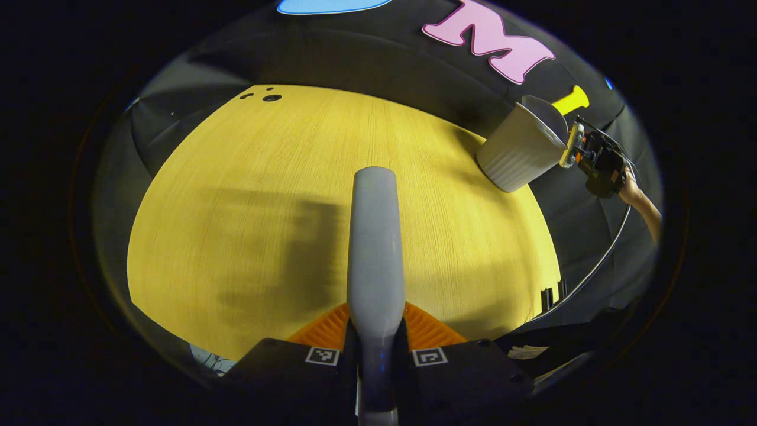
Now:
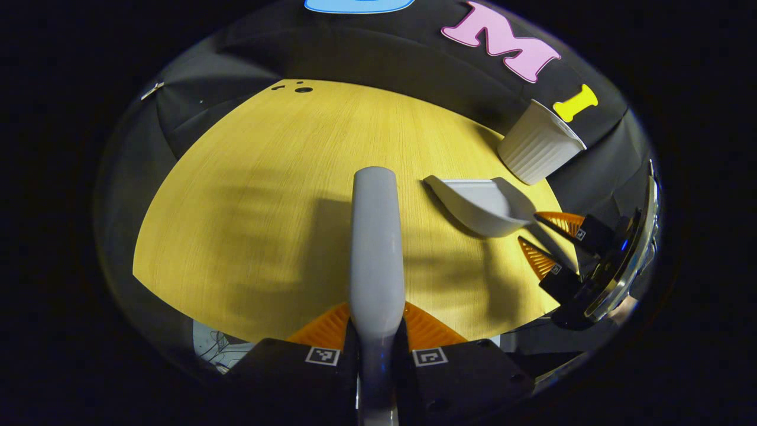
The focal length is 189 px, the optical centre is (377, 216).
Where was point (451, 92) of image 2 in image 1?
[431, 93]
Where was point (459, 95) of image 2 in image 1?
[439, 97]
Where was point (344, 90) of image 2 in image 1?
[317, 94]
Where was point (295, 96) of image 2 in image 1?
[264, 104]
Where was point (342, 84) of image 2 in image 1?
[316, 86]
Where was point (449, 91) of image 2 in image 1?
[428, 92]
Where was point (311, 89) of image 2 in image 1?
[280, 96]
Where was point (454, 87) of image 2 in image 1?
[434, 89]
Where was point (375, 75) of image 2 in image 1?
[351, 76]
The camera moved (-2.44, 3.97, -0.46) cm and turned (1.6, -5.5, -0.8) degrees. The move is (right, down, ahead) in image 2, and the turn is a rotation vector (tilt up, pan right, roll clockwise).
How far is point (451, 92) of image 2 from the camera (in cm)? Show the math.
In image 1: (431, 93)
Lens distortion: too large to triangulate
Depth by eye ≈ 46.6 cm
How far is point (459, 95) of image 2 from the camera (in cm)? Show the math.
In image 1: (439, 97)
Lens distortion: too large to triangulate
Depth by eye ≈ 47.3 cm
